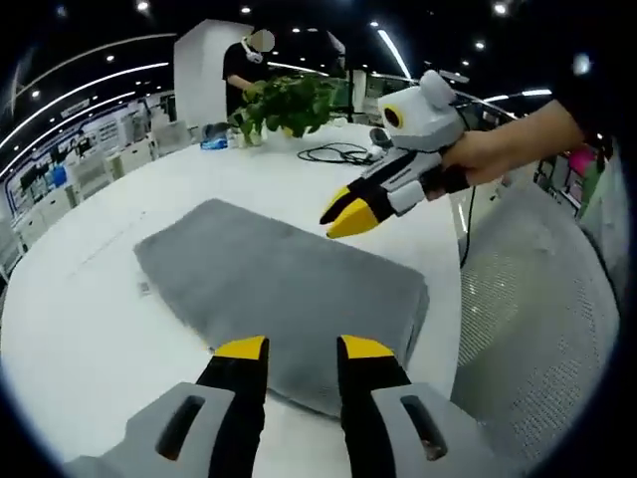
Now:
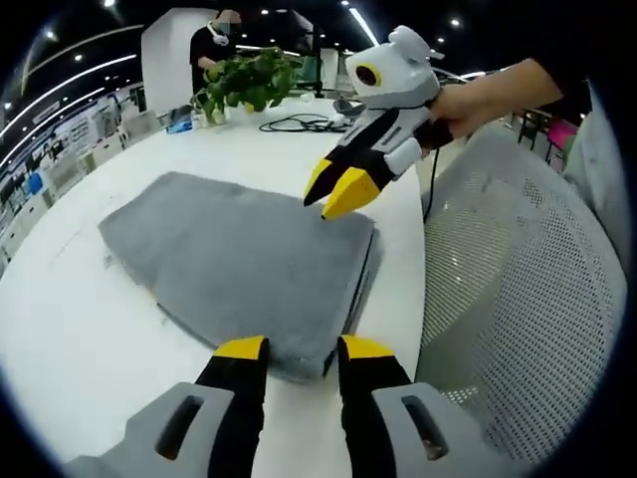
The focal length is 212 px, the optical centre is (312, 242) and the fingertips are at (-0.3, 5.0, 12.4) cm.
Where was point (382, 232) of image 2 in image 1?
[429, 287]
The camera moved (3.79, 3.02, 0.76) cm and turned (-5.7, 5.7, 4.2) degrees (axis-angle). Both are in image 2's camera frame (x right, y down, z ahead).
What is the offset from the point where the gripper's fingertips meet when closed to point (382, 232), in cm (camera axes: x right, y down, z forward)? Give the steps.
Same point in image 1: (429, 287)
Lens distortion: too large to triangulate
Estimated depth ~ 24.3 cm
Right of the camera ~ 8.4 cm
Down from the camera ~ -1.2 cm
From the fingertips = (right, down, depth) - fingertips = (8.4, -1.2, 24.3) - (-0.3, 5.0, 12.4) = (8.7, -6.2, 11.9) cm
Is that point where the fingertips would close? no
